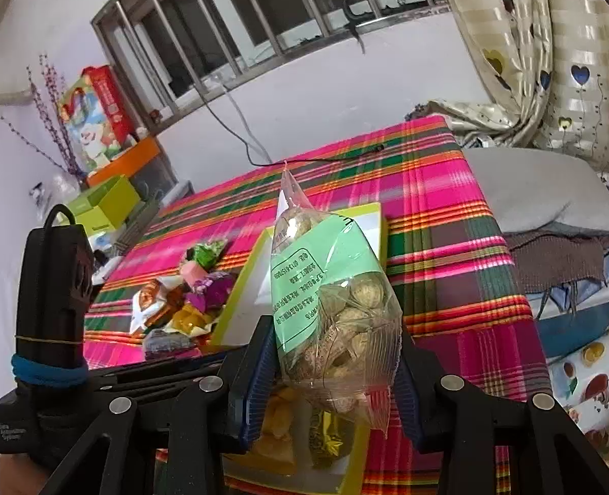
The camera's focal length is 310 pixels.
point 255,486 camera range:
18.1 cm
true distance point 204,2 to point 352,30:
44.8 cm
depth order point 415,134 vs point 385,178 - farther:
Point 415,134
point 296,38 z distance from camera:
72.3 cm
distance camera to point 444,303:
23.5 cm
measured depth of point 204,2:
66.6 cm
